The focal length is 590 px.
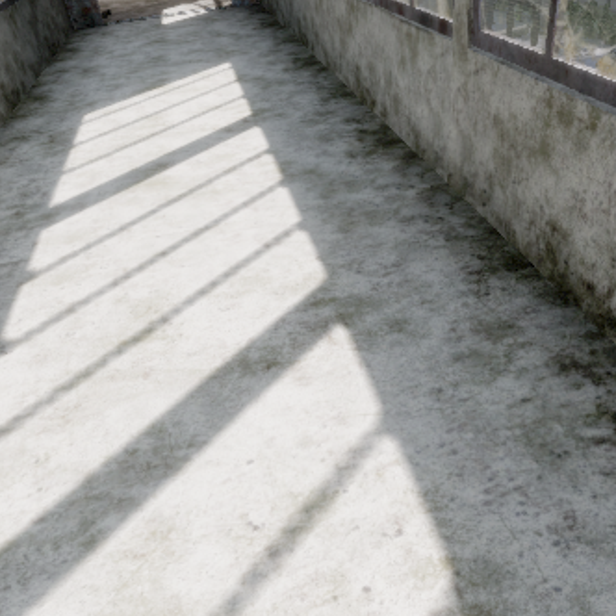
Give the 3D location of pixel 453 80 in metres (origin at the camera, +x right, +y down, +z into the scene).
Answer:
(0.84, -1.27, 3.54)

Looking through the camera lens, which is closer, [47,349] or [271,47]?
[47,349]

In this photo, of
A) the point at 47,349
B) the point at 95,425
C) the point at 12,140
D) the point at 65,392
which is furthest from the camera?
the point at 12,140

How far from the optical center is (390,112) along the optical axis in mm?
4872

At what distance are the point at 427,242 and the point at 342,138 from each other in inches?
75.6

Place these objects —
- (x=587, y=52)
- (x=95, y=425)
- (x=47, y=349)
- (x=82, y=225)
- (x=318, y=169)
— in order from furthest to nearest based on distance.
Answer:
(x=587, y=52) > (x=318, y=169) > (x=82, y=225) > (x=47, y=349) > (x=95, y=425)

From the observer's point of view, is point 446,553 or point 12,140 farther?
point 12,140

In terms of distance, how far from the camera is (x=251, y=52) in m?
8.13

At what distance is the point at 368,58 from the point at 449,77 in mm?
1837

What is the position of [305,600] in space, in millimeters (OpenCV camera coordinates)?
(-6, 814, 1561)

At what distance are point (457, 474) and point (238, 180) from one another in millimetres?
3001

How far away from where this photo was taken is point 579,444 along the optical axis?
1.92 meters

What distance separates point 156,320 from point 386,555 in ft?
5.58

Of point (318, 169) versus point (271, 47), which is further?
point (271, 47)

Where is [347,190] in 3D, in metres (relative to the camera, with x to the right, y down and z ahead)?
(0.27, -0.74, 3.98)

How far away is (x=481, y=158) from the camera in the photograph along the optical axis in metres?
3.33

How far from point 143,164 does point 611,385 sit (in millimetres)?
3886

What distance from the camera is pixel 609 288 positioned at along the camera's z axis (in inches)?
91.9

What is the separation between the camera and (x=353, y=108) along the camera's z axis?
18.1 ft

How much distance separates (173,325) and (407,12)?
2.76m

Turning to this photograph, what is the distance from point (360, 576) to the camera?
1.60m

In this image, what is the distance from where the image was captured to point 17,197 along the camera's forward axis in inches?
179

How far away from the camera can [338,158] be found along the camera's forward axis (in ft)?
14.7
